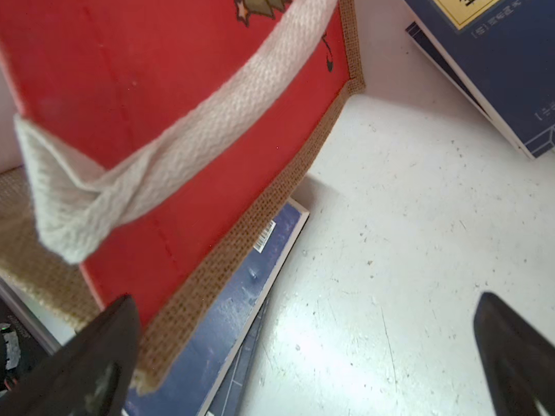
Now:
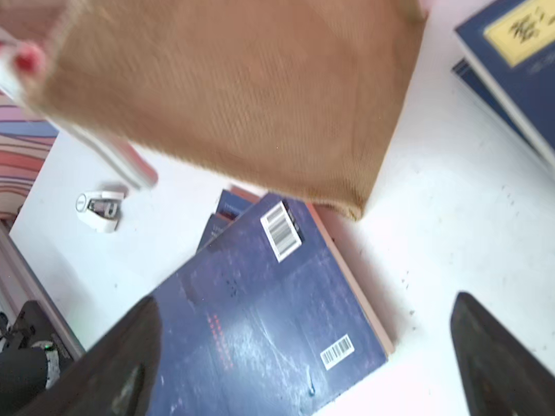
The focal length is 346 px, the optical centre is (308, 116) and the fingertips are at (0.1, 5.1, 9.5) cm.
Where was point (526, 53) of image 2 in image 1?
[471, 16]
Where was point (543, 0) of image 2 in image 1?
out of view
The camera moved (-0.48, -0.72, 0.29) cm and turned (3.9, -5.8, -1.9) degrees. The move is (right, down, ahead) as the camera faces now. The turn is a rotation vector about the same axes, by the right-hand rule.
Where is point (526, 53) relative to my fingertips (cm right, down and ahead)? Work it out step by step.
In image 1: (471, 16)
Lens distortion: small, but non-square pixels can throw off triangulation
Depth: about 22.6 cm
Right of the camera: about 14.3 cm
Down from the camera: about -3.8 cm
Offset = (right, down, depth) - fingertips = (14.3, -3.8, 22.6) - (0.1, 5.1, 9.5) = (14.2, -8.9, 13.1) cm
If I closed now, would that point be between the fingertips? no
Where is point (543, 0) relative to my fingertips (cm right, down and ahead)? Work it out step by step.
In image 1: out of view, so can't triangulate
Depth: about 23.1 cm
Right of the camera: about 15.8 cm
Down from the camera: about -7.2 cm
Offset = (right, down, depth) - fingertips = (15.8, -7.2, 23.1) - (0.1, 5.1, 9.5) = (15.7, -12.3, 13.6) cm
If I closed now, would that point be between the fingertips? no
